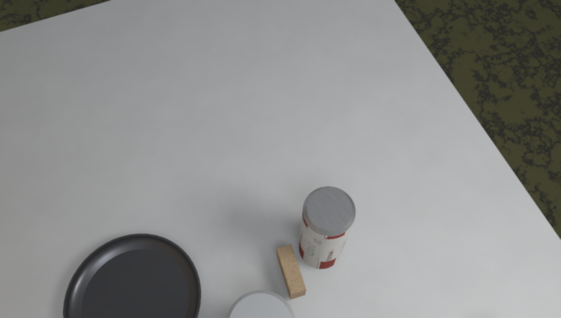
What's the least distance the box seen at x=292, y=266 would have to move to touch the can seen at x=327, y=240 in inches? 0.3
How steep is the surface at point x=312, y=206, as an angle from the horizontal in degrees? 0
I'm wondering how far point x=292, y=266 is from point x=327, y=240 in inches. 3.6
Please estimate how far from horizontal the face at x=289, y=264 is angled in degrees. 0
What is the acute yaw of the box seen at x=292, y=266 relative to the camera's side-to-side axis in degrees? 73
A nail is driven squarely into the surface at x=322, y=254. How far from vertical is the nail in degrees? 90
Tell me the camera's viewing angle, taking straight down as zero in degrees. 27
